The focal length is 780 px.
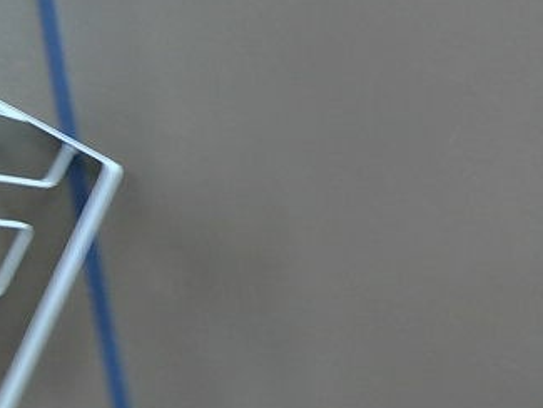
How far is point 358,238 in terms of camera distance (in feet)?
1.31

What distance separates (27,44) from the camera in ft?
1.47

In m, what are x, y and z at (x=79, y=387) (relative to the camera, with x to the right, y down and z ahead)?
(-0.102, 0.098, 0.433)

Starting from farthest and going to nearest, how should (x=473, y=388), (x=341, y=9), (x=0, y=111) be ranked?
(x=0, y=111)
(x=341, y=9)
(x=473, y=388)

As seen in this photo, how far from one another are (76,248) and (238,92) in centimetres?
12.0

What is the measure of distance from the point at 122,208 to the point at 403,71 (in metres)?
0.17

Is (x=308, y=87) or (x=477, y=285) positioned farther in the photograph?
(x=308, y=87)

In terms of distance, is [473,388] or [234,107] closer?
[473,388]

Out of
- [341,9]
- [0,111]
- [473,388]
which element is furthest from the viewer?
[0,111]

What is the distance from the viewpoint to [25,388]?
1.443 feet

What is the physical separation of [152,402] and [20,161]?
0.15 metres

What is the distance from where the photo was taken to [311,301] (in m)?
0.40

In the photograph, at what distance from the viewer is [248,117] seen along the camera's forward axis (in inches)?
16.39

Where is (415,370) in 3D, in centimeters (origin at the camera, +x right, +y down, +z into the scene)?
(7.3, 8.5, 38.8)

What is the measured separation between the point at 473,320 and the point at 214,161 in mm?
159

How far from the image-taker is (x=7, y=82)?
0.45 m

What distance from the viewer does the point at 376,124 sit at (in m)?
0.40

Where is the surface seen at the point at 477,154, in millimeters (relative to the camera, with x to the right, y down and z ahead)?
(104, -25, 386)

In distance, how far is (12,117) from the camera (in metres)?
0.43

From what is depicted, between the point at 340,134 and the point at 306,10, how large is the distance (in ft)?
0.22

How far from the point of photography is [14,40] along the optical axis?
0.45 metres

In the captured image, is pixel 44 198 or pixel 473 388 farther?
pixel 44 198

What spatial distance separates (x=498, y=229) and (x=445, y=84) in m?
0.08
